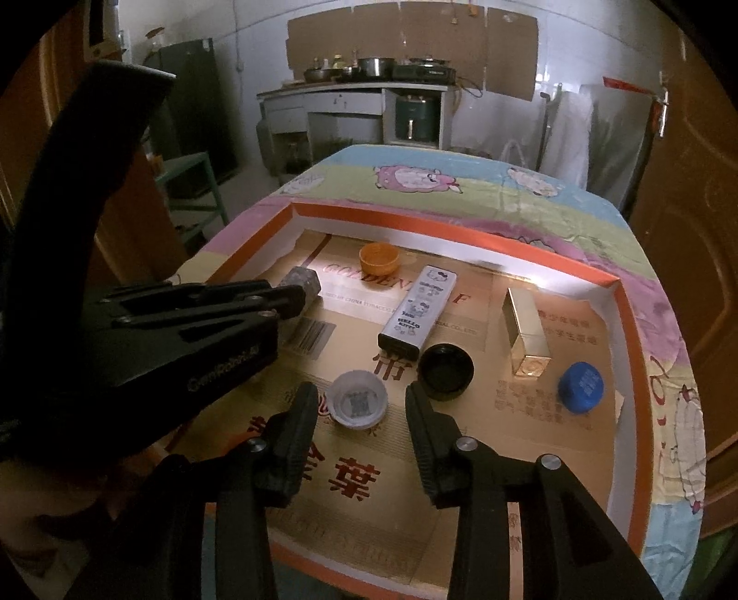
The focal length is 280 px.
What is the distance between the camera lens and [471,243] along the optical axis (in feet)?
0.67

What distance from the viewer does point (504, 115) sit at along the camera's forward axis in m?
1.32

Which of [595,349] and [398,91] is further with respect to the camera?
[398,91]

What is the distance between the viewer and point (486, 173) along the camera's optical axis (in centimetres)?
36.9

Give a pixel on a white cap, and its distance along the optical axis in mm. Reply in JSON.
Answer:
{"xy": [358, 406], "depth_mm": 143}

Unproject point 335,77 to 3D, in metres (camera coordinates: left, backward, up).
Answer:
(0.159, -1.195, 1.364)

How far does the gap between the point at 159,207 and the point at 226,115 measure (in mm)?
2665

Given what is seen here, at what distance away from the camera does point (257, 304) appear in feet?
0.38

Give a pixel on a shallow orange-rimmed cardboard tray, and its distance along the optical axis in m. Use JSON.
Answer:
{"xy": [461, 233], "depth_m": 0.203}

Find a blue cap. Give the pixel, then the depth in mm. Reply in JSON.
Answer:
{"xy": [581, 387], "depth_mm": 123}

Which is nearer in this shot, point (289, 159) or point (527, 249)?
point (527, 249)

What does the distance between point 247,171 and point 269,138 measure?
759 millimetres

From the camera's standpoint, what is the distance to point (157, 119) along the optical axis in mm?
1377

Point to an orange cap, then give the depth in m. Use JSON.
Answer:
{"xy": [379, 259], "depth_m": 0.216}

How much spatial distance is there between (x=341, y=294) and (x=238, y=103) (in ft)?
9.17

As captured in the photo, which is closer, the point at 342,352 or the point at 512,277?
the point at 342,352

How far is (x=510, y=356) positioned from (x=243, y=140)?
2.90m

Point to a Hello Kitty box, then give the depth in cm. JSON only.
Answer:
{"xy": [418, 312], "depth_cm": 16.8}

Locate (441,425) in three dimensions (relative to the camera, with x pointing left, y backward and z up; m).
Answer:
(-0.027, -0.089, -0.037)

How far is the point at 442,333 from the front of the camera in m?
0.17

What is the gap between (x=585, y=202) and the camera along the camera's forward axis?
329 millimetres

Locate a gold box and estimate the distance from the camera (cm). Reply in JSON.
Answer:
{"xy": [526, 337], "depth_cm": 14.4}

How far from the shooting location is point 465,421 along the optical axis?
0.14 metres
